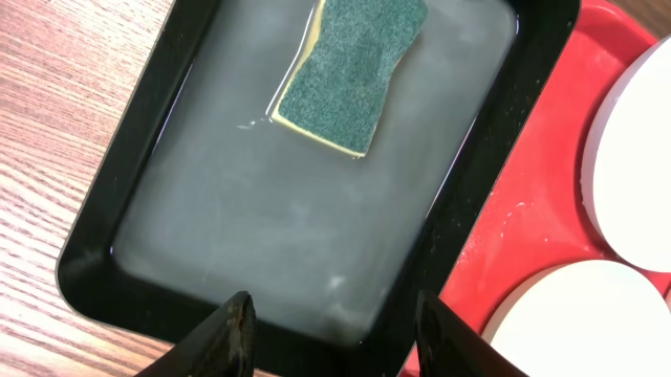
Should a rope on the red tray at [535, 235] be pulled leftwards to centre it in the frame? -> yes
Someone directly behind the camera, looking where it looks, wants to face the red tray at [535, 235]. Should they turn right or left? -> right
